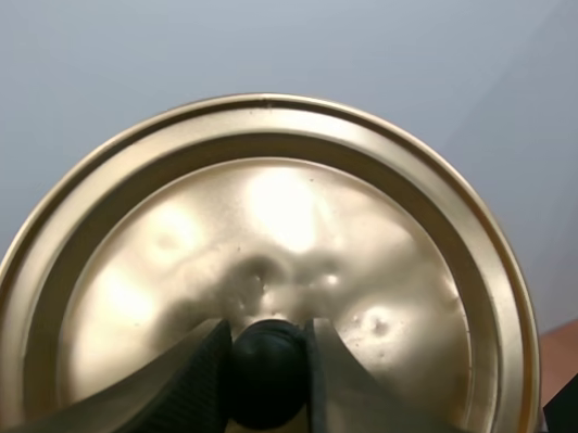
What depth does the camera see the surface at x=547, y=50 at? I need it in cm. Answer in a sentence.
The range from the camera to the surface at x=547, y=50 is 51.6 centimetres.

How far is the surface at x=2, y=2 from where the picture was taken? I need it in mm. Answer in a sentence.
The surface at x=2, y=2 is at a depth of 343 millimetres.

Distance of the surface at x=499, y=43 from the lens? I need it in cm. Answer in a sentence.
The z-distance from the camera to the surface at x=499, y=43 is 49.4 centimetres.

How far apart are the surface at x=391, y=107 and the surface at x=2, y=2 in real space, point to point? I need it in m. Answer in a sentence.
From the surface at x=391, y=107 to the surface at x=2, y=2 it is 0.363 metres.

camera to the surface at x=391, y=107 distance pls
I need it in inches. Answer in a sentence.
The depth of the surface at x=391, y=107 is 18.7 inches.

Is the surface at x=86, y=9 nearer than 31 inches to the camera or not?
yes

